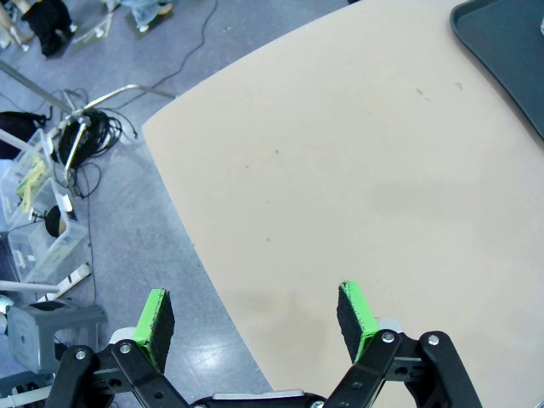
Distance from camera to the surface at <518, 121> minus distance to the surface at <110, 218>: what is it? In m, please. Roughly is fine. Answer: -1.2
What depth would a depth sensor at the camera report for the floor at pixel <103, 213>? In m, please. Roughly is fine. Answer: 1.5
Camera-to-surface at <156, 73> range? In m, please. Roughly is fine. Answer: 1.6
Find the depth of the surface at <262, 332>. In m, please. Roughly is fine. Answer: 0.3
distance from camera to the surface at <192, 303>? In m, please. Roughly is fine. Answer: 1.3
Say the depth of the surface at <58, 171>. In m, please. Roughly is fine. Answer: 1.5
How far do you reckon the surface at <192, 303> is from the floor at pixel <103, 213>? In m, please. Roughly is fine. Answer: 0.7
